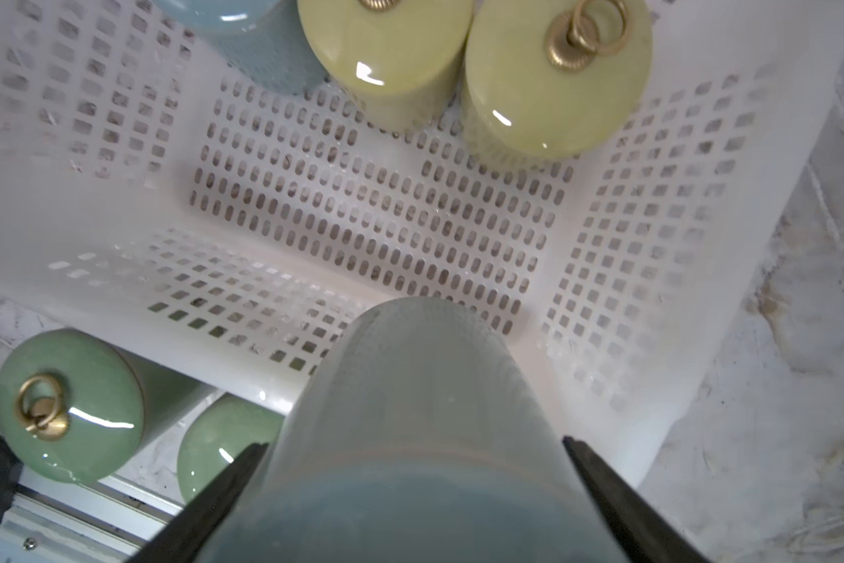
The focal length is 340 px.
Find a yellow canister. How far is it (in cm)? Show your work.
Location: (384, 22)
Opposite edges: (314, 51), (462, 51)
Apparent span = 462 − 314 = 148 px
True span ≈ 6.5 cm
Depth = focal length × true span ÷ apparent span = 340 × 6.5 ÷ 148 = 14.9 cm
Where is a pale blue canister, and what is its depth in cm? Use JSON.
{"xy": [237, 9], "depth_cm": 14.6}
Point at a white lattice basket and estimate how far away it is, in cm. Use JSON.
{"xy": [201, 215], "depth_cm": 24.7}
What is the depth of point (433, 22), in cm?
14.2
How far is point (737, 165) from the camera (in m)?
0.149
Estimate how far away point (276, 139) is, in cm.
24.1
